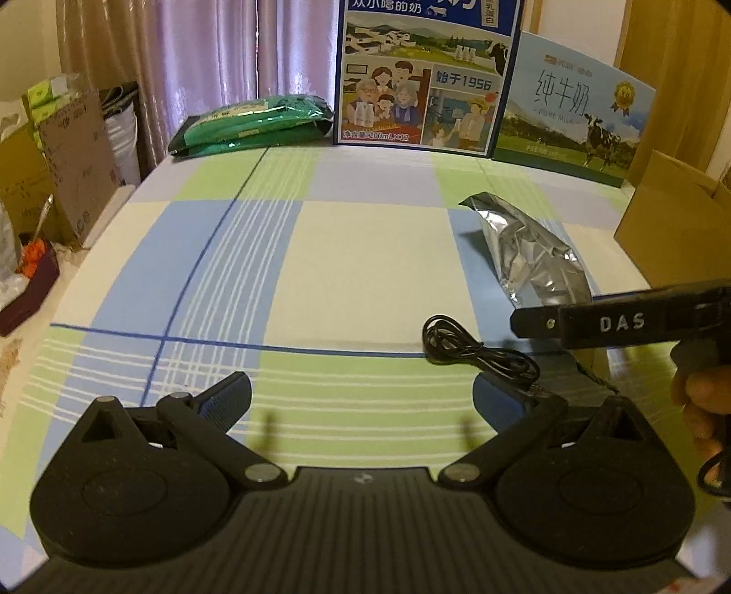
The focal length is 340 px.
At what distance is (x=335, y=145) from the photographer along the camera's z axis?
16.74 inches

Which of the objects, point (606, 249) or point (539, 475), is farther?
point (606, 249)

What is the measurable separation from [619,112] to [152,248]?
63.8cm

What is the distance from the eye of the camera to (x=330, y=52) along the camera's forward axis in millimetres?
1074

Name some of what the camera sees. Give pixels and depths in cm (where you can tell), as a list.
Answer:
- green packet [255, 123]: 38.4 cm
- coiled black cable [475, 350]

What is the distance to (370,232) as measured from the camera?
300 millimetres

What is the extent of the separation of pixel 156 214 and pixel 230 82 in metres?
1.132

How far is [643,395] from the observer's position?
194mm

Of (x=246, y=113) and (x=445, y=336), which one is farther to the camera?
(x=246, y=113)

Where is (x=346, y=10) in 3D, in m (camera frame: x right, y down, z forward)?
(-0.020, -0.324, 0.293)

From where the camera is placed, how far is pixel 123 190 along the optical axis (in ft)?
3.199

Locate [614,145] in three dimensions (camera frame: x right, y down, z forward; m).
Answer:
(0.405, -0.236, 0.402)

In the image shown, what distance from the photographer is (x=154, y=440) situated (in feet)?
0.257

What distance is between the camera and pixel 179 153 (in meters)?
0.378

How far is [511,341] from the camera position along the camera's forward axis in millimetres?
228

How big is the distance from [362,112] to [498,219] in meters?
0.252

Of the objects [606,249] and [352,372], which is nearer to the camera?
[352,372]

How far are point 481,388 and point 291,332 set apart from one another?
0.444ft
